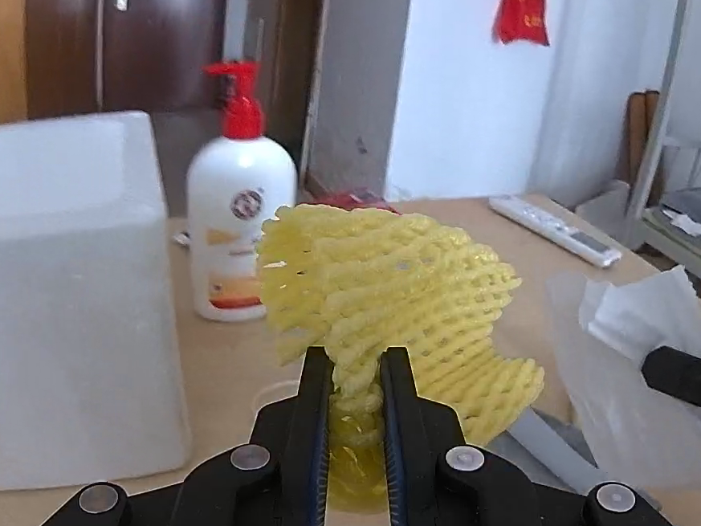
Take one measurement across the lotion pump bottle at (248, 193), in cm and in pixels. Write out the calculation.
True span ~ 8.1 cm
Edges: (186, 185), (295, 199)
Span in pixels = sqrt((295 - 186)**2 + (199 - 185)**2) = 110 px
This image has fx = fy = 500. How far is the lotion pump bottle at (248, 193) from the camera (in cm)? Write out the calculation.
Depth = focal length * true span / span in pixels = 500 * 8.1 / 110 = 36.8 cm
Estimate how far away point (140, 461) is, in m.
0.23
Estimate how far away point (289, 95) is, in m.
3.05
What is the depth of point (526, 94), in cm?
192.7
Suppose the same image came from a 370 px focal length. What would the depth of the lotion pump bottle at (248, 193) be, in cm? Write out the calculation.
Depth = focal length * true span / span in pixels = 370 * 8.1 / 110 = 27.2 cm
